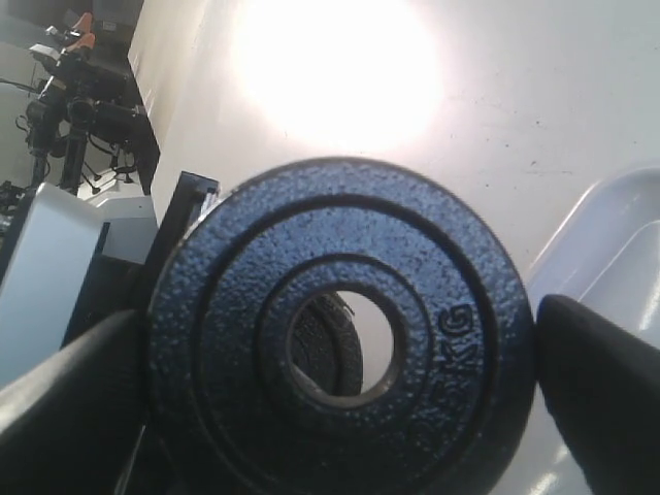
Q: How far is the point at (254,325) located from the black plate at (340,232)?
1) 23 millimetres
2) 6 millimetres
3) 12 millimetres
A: 1
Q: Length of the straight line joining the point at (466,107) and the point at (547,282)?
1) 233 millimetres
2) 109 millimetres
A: 2
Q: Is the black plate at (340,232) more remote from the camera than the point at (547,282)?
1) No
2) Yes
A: 1
